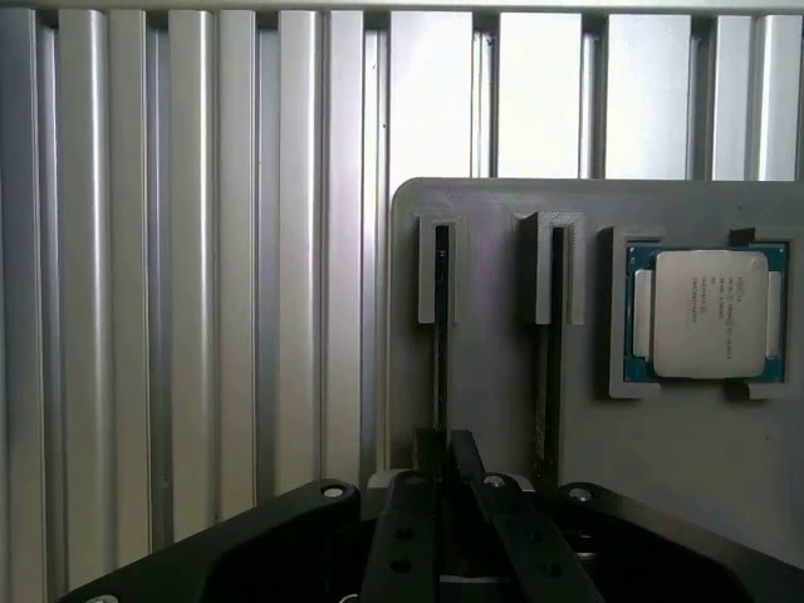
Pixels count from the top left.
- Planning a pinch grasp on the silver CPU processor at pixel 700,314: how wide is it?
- About 48 millimeters.
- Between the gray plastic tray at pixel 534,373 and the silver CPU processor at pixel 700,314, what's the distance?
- About 57 millimeters.
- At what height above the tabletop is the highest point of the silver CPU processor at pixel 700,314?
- About 23 millimeters.
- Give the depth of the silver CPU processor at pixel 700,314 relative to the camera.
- About 161 millimeters.
